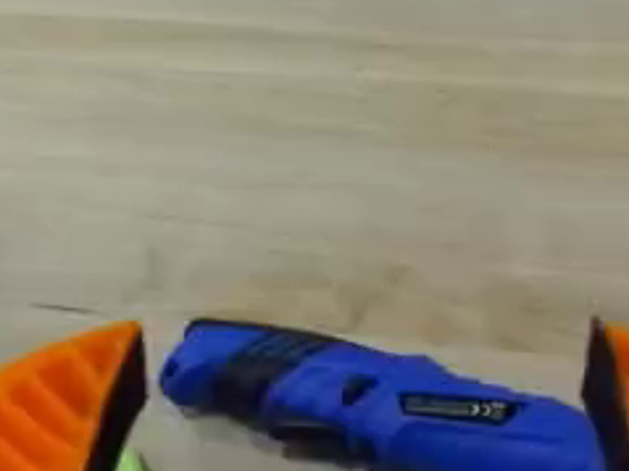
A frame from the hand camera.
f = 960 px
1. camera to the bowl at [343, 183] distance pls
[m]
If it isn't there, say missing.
missing
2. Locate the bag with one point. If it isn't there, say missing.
missing
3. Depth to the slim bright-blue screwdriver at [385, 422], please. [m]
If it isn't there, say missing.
approximately 0.394 m
